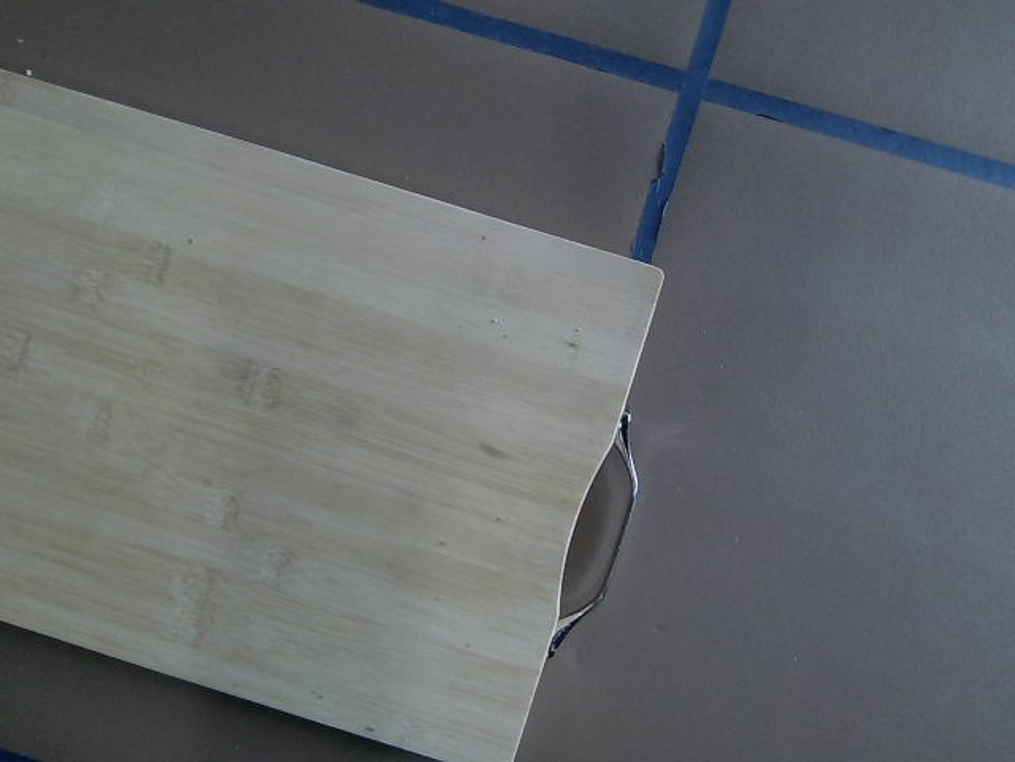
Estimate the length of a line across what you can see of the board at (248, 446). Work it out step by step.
Real span ≈ 24.2 cm
Edges: (179, 676), (333, 170)
Span in pixels = √((333 - 179)² + (676 - 170)²) = 529 px
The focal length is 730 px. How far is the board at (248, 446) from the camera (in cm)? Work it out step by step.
Depth = focal length · real span / span in pixels = 730 · 24.2 / 529 = 33.4 cm
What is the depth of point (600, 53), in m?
0.336
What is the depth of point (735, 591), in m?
0.339
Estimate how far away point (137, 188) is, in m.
0.333
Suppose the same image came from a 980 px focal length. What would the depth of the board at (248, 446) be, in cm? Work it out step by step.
Depth = focal length · real span / span in pixels = 980 · 24.2 / 529 = 44.8 cm
